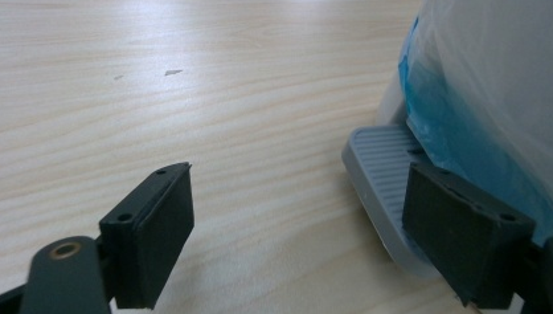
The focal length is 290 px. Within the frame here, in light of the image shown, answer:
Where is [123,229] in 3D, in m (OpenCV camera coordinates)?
(-0.032, 0.015, 0.060)

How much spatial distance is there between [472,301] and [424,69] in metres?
0.081

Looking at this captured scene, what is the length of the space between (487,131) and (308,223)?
0.266 feet

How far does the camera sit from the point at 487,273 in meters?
0.064

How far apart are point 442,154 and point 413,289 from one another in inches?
2.43

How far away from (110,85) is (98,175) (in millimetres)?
66

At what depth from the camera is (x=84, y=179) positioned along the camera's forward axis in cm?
13.3

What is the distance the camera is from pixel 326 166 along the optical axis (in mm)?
160

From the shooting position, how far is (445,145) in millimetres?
109

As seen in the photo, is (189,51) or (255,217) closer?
(255,217)

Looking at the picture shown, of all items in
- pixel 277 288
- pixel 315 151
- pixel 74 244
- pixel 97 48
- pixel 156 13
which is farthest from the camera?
pixel 156 13

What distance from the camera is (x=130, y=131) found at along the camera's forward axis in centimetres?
15.4

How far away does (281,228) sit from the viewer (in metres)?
0.134

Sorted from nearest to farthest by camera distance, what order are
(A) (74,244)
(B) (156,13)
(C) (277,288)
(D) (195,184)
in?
(A) (74,244) < (C) (277,288) < (D) (195,184) < (B) (156,13)

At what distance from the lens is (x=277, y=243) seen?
5.08 inches

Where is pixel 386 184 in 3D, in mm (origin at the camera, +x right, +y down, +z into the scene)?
(42, 11, 110)

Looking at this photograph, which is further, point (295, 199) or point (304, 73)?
point (304, 73)

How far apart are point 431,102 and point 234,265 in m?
0.110

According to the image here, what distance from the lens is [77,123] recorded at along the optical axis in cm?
15.2

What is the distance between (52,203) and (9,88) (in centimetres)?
8.6

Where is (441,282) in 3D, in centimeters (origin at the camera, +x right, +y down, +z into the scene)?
(7.5, 5.7, 13.0)

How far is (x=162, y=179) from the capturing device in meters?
0.080

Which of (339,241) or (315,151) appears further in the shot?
(315,151)
